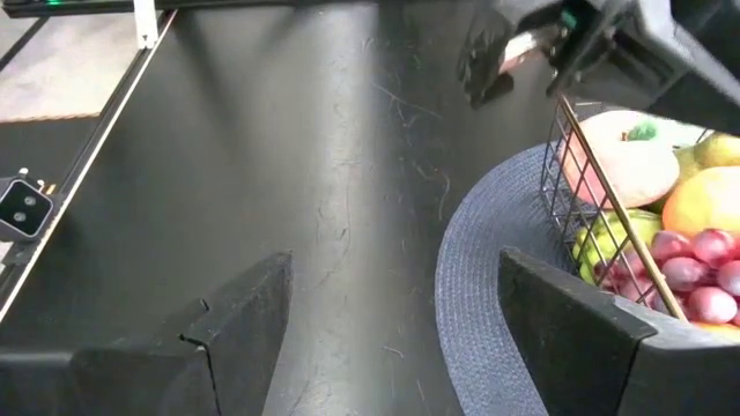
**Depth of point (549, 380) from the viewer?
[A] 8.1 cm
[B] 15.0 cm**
[A]

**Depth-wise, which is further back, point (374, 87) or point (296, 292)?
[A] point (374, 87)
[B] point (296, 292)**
[A]

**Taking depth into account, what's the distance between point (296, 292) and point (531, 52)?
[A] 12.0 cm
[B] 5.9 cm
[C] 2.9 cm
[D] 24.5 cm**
[D]

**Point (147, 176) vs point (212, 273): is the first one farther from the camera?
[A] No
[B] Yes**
[B]

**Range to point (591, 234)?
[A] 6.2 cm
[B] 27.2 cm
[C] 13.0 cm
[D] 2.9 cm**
[B]

